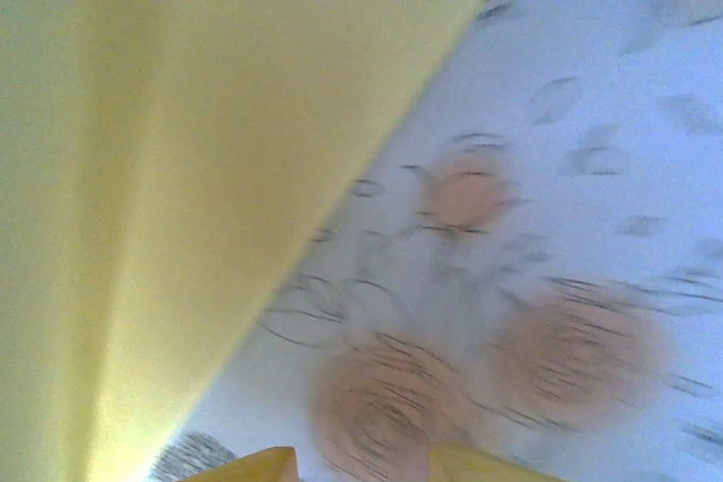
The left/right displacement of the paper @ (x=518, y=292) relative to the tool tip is 1.2 in to the right.
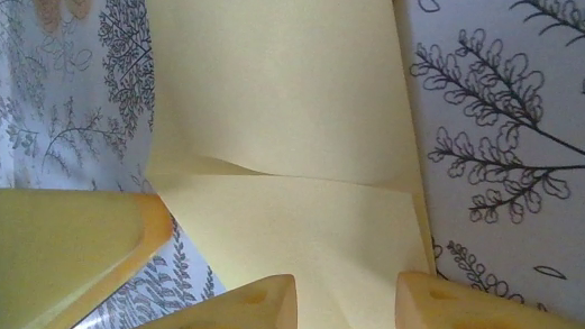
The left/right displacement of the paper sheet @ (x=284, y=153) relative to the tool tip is 0.6 in to the left.
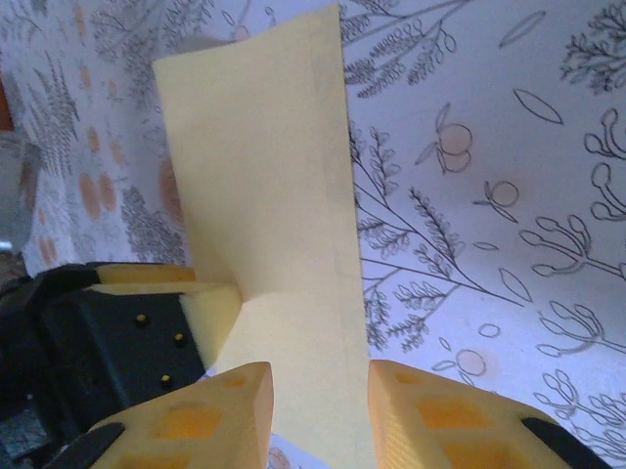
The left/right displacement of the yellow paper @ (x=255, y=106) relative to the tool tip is 1.0 in to the left.
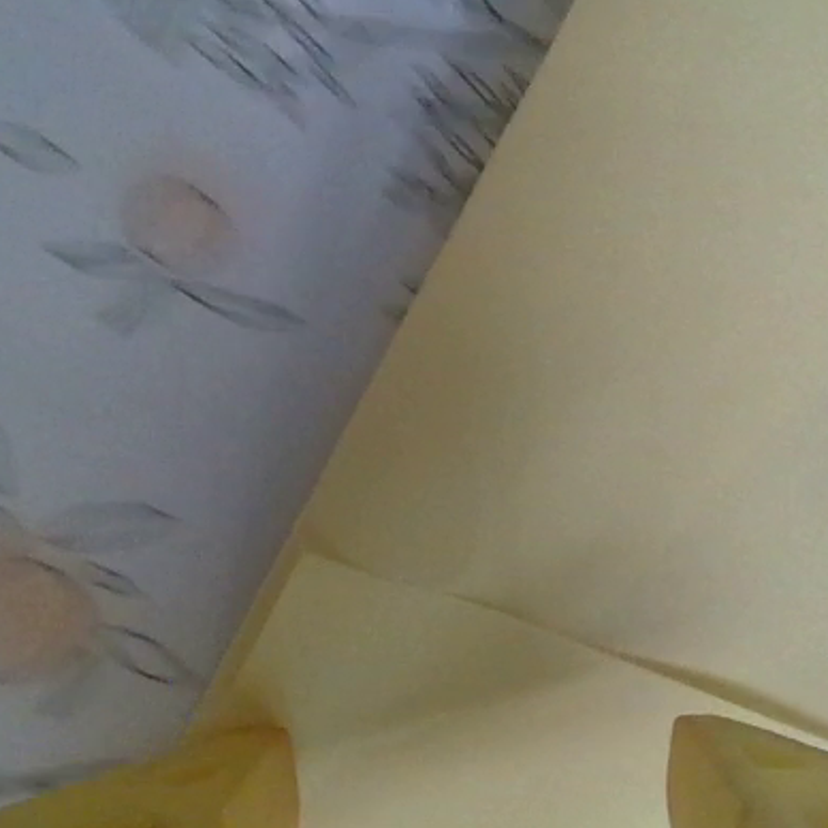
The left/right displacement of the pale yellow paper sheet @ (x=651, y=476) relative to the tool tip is 0.9 in to the right.
